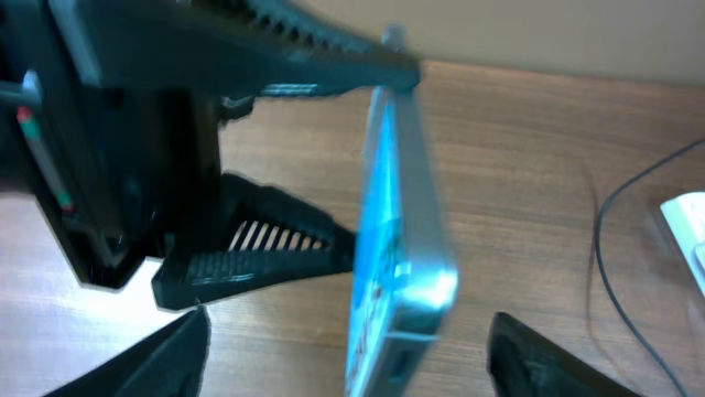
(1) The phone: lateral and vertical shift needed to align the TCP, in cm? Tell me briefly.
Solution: You'd go 1 centimeter to the right and 4 centimeters up.
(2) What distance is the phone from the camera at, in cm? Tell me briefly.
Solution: I'd say 5 centimeters.
